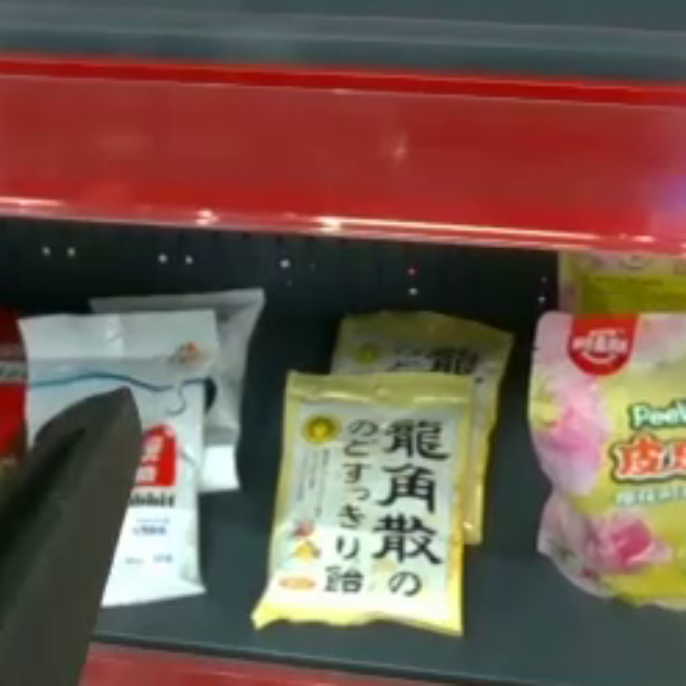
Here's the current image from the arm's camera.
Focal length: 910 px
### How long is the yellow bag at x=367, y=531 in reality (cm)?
around 17.3 centimeters

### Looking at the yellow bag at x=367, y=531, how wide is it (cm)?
I'd say 12.3 centimeters.

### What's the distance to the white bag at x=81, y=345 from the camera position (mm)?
Its depth is about 645 millimeters.

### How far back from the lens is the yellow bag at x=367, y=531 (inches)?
Approximately 23.6 inches.

